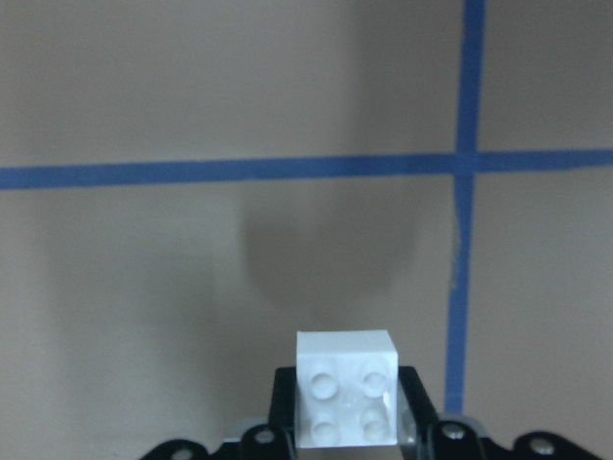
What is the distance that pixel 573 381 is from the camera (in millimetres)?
230

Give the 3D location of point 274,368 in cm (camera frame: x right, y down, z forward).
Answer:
(-1.6, 6.7, 21.9)

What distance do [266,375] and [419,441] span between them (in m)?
0.107

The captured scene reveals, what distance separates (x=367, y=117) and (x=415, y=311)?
0.311 ft

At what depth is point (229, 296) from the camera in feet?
0.694

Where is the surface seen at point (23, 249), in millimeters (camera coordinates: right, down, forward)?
(-127, 9, 203)

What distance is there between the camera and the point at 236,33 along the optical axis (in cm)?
19.4

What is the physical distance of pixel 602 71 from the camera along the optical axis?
205mm

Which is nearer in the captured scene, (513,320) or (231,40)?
(231,40)

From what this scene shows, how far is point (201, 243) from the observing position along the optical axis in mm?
206

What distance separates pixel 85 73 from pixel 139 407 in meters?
0.155

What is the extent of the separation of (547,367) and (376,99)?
6.26 inches

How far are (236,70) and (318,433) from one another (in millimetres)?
147

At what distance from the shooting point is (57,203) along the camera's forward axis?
200 mm

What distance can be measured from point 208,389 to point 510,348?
5.93 inches

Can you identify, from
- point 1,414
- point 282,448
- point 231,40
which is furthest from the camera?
point 1,414

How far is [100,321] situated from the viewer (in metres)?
0.210

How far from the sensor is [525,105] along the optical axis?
8.08 inches

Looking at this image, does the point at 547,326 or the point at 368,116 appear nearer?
the point at 368,116

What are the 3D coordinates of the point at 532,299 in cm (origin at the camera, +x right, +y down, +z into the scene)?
(11.1, 3.4, 22.1)

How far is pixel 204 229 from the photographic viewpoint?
205 millimetres

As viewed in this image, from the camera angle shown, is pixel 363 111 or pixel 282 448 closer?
pixel 282 448

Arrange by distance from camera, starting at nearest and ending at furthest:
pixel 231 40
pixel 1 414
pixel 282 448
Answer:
1. pixel 282 448
2. pixel 231 40
3. pixel 1 414
